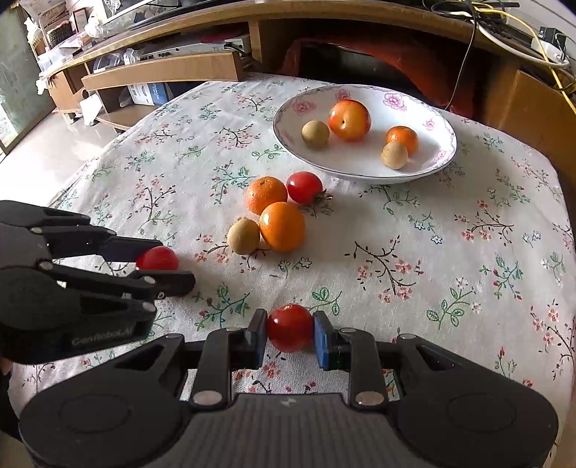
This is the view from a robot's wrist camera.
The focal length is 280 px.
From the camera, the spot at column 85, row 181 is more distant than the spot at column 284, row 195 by 0.062 metres.
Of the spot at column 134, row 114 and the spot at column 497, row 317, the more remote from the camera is the spot at column 134, row 114.
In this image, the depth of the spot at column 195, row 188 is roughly 0.257 metres.
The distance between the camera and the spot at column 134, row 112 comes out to 0.743 metres.
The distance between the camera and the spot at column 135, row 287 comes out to 0.128 metres.
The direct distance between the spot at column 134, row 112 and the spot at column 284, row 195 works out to 0.820 metres.
